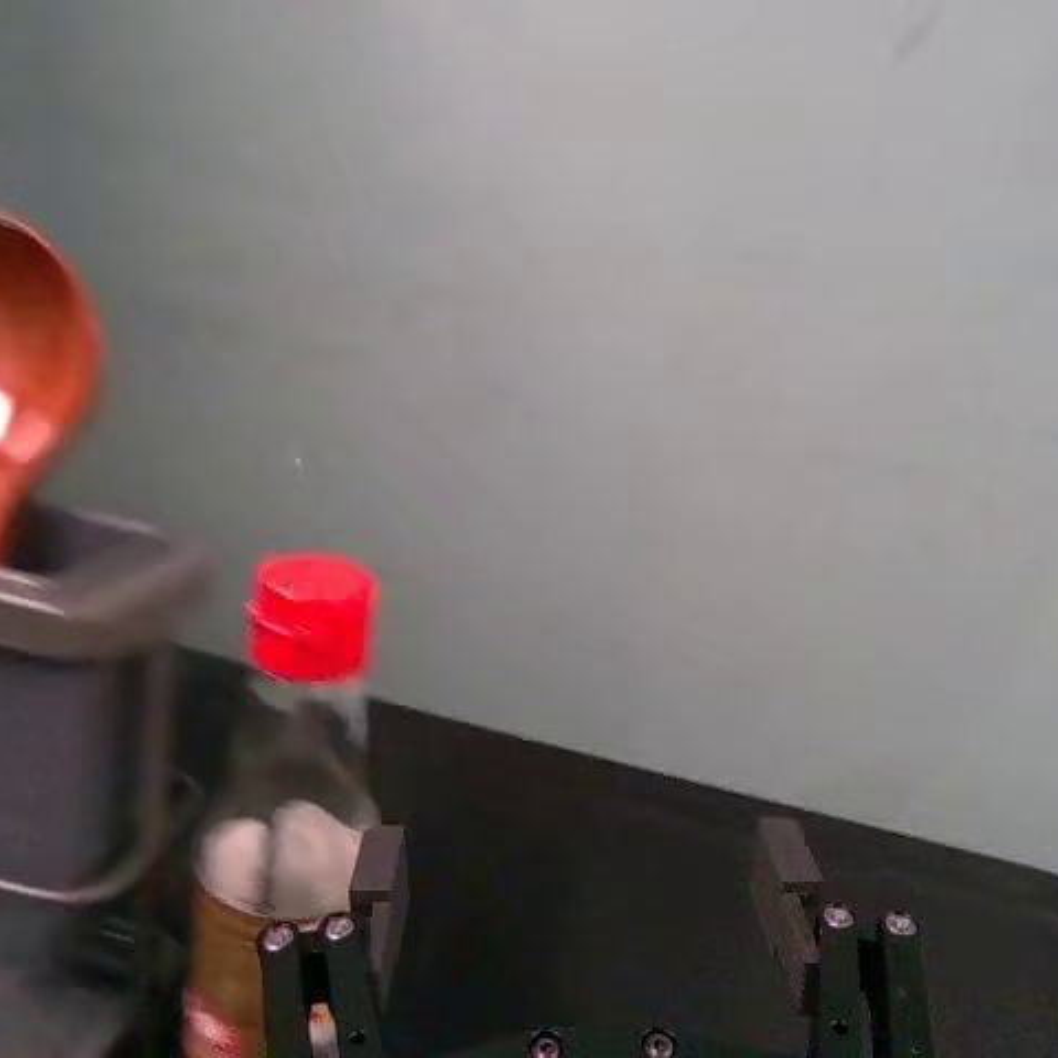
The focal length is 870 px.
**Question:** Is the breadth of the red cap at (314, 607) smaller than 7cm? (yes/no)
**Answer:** Yes

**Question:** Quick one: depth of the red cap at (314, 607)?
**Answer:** 0.196m

